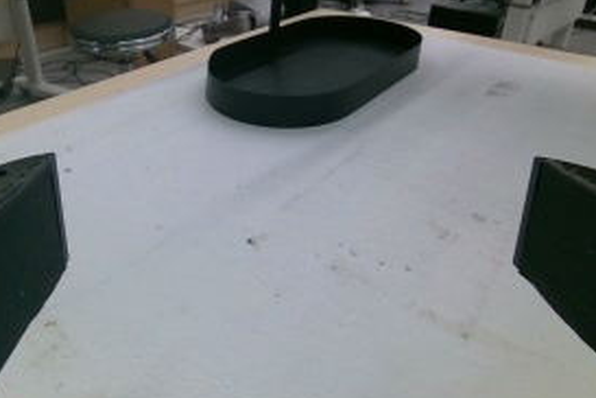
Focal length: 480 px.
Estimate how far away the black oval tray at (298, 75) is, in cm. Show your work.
Real span ≈ 21.8 cm
Edge pixels: (208, 71), (411, 71)
Apparent span = 411 - 208 = 203 px
Depth = focal length · real span / apparent span = 480 · 21.8 / 203 = 51.5 cm
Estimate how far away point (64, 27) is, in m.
2.526
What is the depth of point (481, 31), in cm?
200.3
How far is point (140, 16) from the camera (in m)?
1.475
